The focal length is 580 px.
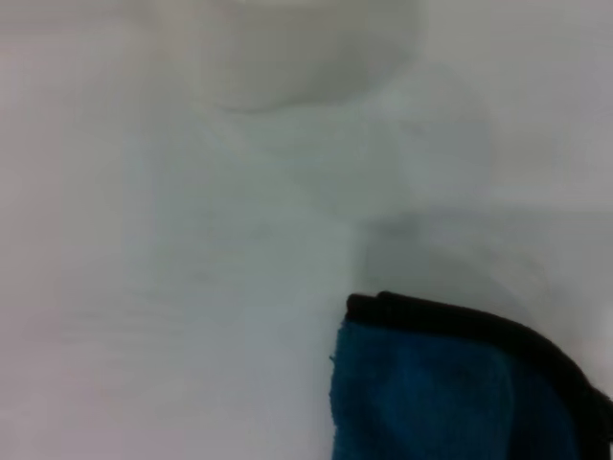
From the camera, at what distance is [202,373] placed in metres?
0.192

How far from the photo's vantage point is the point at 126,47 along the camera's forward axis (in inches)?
8.15

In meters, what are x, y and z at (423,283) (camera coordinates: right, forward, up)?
(0.040, 0.212, -0.019)

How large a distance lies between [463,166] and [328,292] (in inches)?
2.84

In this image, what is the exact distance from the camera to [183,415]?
0.620 ft

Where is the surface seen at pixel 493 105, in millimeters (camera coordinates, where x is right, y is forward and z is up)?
(71, 228, 49)

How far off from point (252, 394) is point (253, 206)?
0.210 feet

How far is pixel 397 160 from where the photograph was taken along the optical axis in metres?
0.218

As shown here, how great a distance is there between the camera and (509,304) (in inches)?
8.52

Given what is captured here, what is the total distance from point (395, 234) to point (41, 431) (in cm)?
13.3

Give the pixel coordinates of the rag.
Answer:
(449, 402)

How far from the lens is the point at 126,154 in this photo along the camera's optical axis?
0.200 metres

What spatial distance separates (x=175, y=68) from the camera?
0.209 meters

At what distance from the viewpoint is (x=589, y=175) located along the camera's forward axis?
0.755 feet

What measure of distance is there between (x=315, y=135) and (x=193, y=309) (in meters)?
0.076
